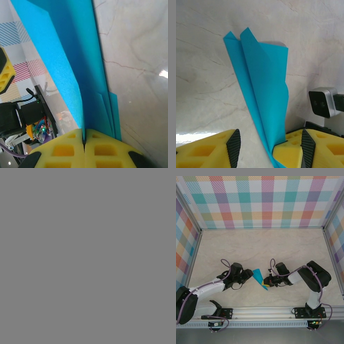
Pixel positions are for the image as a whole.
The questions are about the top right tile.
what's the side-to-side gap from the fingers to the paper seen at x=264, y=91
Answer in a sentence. The off-center distance of the paper seen at x=264, y=91 from the gripper centerline is 6 millimeters left.
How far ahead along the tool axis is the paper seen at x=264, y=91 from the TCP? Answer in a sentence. For the fingertips to be even with the paper seen at x=264, y=91, the arm must advance 63 millimeters.
